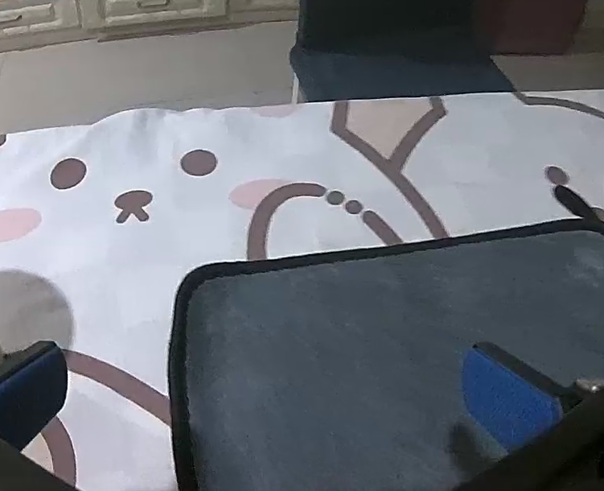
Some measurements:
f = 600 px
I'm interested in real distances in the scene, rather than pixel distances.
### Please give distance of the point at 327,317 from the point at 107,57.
It's about 68.2 in.

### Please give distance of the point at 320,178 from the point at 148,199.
It's about 4.5 in.

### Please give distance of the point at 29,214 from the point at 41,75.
It's about 62.8 in.

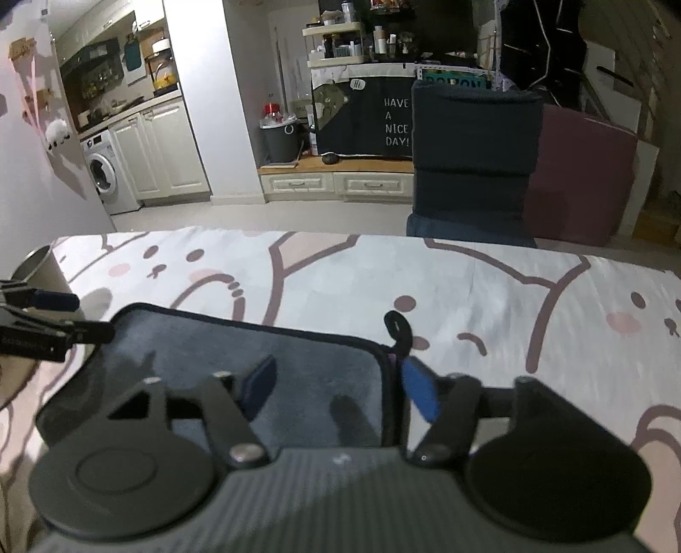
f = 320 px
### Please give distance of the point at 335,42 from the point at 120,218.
It's about 95.2 in.

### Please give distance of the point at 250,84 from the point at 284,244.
It's about 73.1 in.

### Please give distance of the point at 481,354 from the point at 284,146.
It's about 77.6 in.

